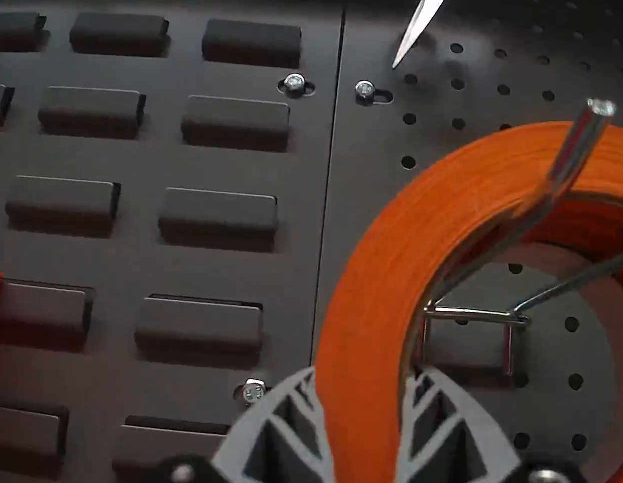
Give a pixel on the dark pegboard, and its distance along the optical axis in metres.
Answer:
(530, 64), 0.255 metres

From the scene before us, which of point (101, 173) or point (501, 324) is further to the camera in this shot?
point (101, 173)

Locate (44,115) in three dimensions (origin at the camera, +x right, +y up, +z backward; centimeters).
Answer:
(-13.2, 6.2, -23.8)

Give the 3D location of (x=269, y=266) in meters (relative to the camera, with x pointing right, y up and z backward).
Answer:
(-0.019, -0.011, -0.215)

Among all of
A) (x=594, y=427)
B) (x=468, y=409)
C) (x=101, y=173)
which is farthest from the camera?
(x=101, y=173)

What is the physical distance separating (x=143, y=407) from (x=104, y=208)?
88 mm

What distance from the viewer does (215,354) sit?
0.662 ft

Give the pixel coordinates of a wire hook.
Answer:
(575,155)

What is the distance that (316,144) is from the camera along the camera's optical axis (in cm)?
23.7

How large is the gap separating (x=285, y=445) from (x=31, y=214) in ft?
0.619

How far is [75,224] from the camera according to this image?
0.729 ft

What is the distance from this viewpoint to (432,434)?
95mm

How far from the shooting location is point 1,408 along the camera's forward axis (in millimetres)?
189

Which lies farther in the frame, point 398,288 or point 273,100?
point 273,100

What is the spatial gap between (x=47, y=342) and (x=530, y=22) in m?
0.300

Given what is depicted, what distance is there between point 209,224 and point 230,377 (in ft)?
0.218

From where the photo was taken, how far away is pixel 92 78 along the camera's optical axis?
25.1cm

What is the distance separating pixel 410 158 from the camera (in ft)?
0.770

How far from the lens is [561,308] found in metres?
0.206
